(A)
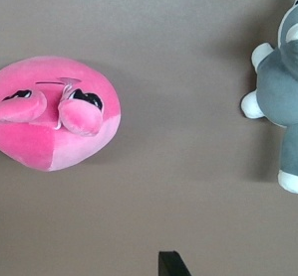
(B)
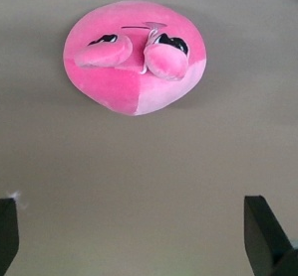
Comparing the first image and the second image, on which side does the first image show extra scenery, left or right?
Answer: right
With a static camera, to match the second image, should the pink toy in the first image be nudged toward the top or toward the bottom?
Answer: toward the top
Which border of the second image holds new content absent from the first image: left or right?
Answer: left
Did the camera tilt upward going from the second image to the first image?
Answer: yes
